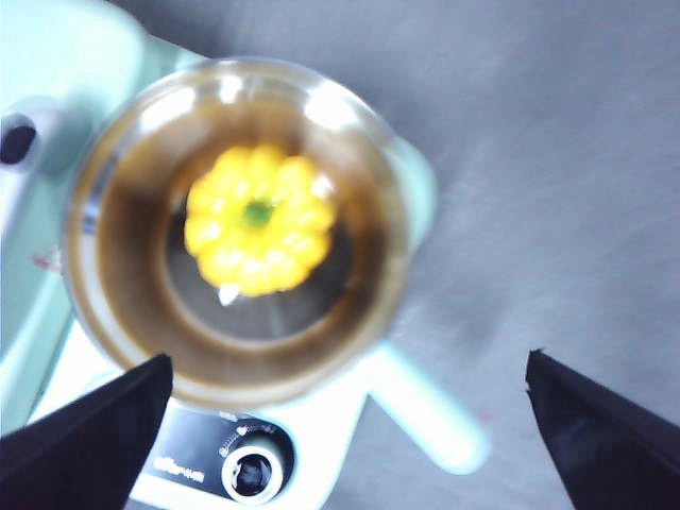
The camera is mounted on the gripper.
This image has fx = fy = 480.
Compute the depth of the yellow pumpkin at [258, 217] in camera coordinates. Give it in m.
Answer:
0.247 m.
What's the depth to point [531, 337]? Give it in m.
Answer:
0.375 m.
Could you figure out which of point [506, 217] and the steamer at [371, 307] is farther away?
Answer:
Point [506, 217].
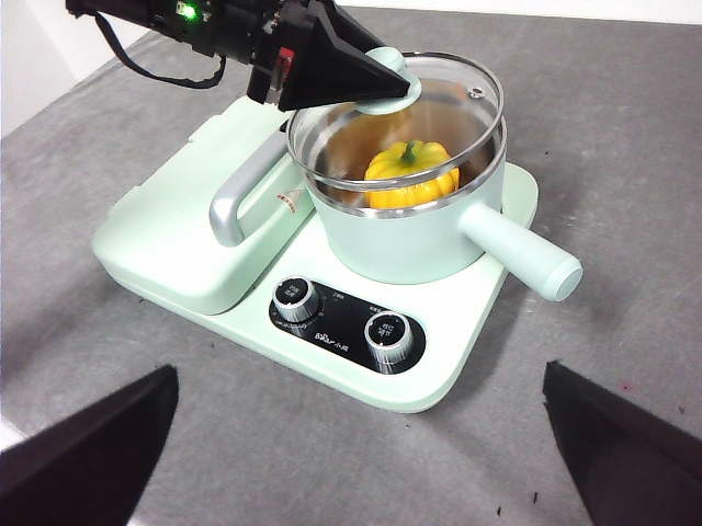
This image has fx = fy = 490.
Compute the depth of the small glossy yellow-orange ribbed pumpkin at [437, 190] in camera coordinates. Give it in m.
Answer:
0.339 m.
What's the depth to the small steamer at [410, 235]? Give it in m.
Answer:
0.348 m.
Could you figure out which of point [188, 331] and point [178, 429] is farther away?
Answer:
Point [188, 331].
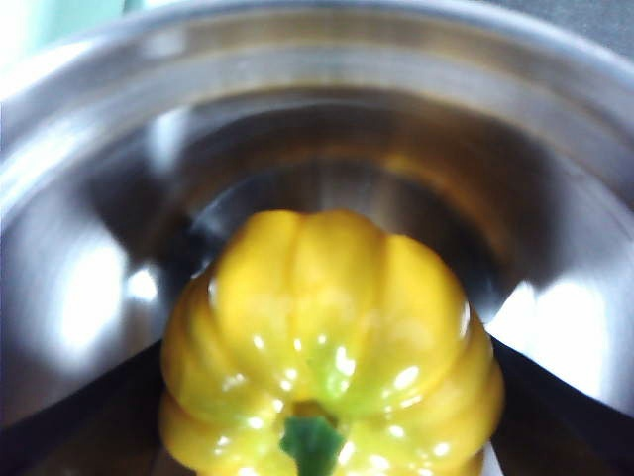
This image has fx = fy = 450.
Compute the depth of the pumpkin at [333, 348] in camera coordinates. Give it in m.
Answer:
0.073 m.
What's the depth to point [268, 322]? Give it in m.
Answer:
0.077 m.
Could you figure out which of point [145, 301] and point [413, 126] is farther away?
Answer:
Point [145, 301].
